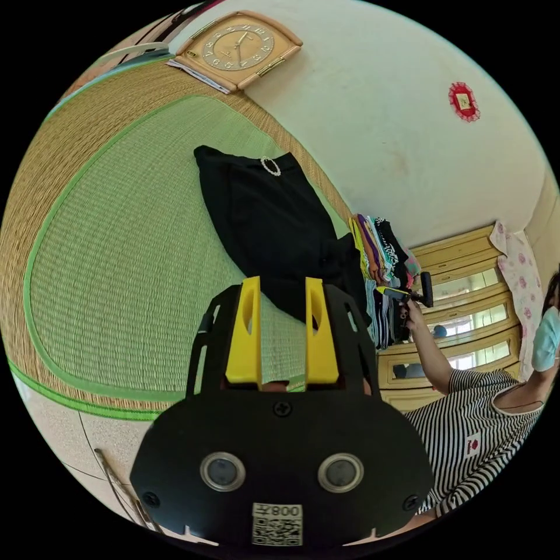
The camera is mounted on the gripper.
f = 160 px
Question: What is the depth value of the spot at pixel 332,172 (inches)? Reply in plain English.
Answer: From the viewpoint of this photo, the spot at pixel 332,172 is 33.5 inches away.

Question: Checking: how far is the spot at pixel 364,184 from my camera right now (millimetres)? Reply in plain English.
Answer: From the lens, the spot at pixel 364,184 is about 901 millimetres away.

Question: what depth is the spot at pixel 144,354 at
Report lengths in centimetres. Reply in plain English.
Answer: The spot at pixel 144,354 sits 13.6 centimetres from the camera.

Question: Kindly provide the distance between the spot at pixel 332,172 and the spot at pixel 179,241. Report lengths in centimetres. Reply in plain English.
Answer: The actual distance between the spot at pixel 332,172 and the spot at pixel 179,241 is close to 101.5 centimetres.

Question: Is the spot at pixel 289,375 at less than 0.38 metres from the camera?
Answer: Yes.

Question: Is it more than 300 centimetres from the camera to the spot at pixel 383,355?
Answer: No.

